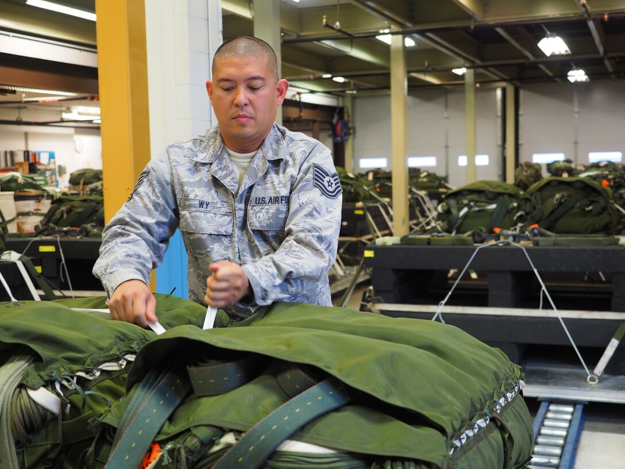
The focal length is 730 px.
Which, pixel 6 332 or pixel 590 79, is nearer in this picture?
pixel 6 332

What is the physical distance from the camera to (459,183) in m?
22.1

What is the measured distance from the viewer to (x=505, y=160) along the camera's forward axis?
21.3 meters

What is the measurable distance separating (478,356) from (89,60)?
10468mm

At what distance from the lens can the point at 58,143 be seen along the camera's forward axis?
23.0m

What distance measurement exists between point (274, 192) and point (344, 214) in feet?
26.5

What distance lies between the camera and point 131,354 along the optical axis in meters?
1.37

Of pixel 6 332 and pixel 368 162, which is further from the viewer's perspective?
pixel 368 162

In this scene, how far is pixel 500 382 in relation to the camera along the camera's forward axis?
1.33m

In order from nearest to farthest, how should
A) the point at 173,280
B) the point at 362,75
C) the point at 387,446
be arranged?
the point at 387,446 → the point at 173,280 → the point at 362,75

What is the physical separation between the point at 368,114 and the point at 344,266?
13.9 metres

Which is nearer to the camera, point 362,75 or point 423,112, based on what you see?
point 362,75

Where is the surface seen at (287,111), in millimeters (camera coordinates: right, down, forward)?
(-653, -3205, 19016)

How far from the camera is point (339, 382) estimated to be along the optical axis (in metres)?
1.07

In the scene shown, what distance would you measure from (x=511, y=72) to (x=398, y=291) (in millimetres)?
16052

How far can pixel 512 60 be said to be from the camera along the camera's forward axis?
623 inches

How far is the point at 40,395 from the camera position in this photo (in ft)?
3.93

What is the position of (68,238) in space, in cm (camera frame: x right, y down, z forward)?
(-210, 3, 626)

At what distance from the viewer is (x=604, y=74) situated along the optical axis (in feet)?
64.1

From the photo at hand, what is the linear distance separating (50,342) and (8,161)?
20575 mm

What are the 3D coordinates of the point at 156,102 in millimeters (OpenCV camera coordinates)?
(-898, -763, 4191)

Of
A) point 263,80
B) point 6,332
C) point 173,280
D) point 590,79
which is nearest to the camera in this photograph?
point 6,332

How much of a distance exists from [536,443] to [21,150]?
65.4 feet
